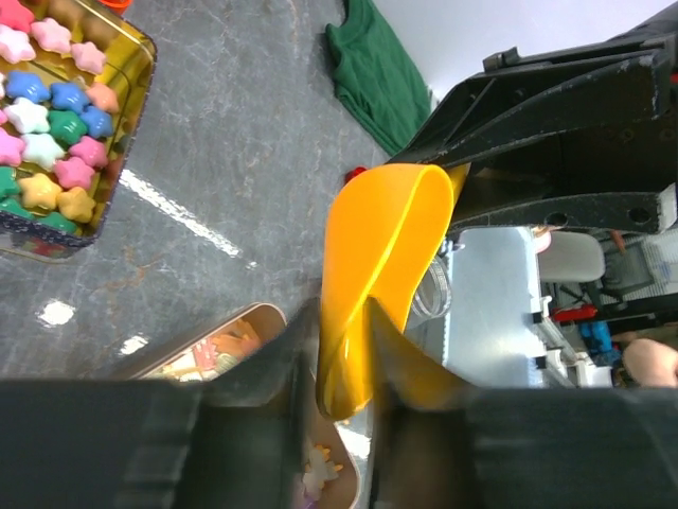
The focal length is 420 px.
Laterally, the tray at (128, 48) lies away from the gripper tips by 162 millimeters left.
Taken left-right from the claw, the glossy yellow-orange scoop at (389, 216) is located 17 millimeters right.
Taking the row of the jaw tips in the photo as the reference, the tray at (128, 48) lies above it.
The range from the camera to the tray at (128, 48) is 311 millimeters.
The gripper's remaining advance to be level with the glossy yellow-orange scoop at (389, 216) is 22 millimeters.
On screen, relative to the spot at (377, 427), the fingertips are higher.
